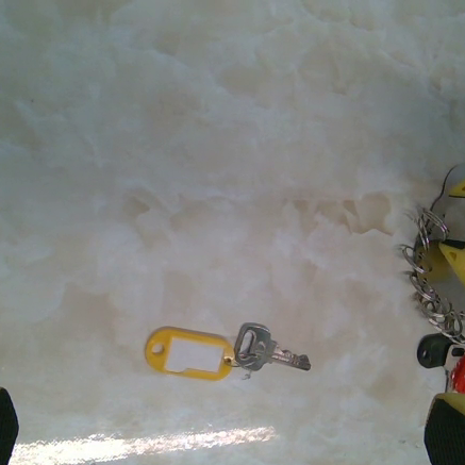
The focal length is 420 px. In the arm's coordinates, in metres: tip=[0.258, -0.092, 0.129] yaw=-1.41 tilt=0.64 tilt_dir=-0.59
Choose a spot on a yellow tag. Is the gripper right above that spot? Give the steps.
Yellow tag: at (179, 351)
Where the gripper would land: (108, 329)
Error right in the picture ≈ 0.035 m
Error up in the picture ≈ -0.014 m
Picture right, in the arm's axes = (cos(yaw), sin(yaw)) = (cos(-1.41), sin(-1.41)) = (0.160, -0.987)
Picture up, in the arm's axes = (-sin(yaw), cos(yaw)) = (0.987, 0.160)
Move = error right × picture right + error up × picture up = 0.035 × (0.160, -0.987) + (-0.014) × (0.987, 0.160) = (-0.008, -0.037) m
Target = tip + move = (0.258, -0.092) + (-0.008, -0.037) = (0.250, -0.129) m
Distance to move = √((-0.008)² + (-0.037)²) = 0.038 m
Lined up (within 0.02 m)? 0.038 ≥ 0.02, so no
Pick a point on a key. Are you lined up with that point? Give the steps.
Key: at (258, 350)
Where the gripper would land: (108, 329)
Error right in the picture ≈ 0.082 m
Error up in the picture ≈ -0.017 m
Picture right, in the arm's axes = (cos(yaw), sin(yaw)) = (cos(-1.41), sin(-1.41)) = (0.160, -0.987)
Picture up, in the arm's axes = (-sin(yaw), cos(yaw)) = (0.987, 0.160)
Move = error right × picture right + error up × picture up = 0.082 × (0.160, -0.987) + (-0.017) × (0.987, 0.160) = (-0.004, -0.084) m
Target = tip + move = (0.258, -0.092) + (-0.004, -0.084) = (0.254, -0.176) m
Distance to move = √((-0.004)² + (-0.084)²) = 0.084 m
Lined up (within 0.02 m)? 0.084 ≥ 0.02, so no
